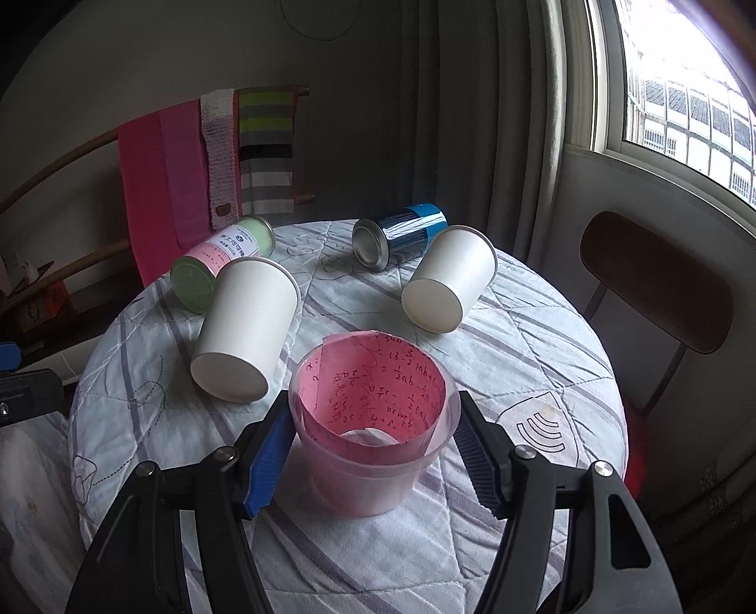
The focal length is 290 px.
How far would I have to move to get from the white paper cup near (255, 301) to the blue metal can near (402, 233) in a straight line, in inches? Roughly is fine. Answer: About 7 in
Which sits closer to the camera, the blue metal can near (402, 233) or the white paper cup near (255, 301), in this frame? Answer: The white paper cup
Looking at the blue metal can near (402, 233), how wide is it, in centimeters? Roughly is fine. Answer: About 6 cm
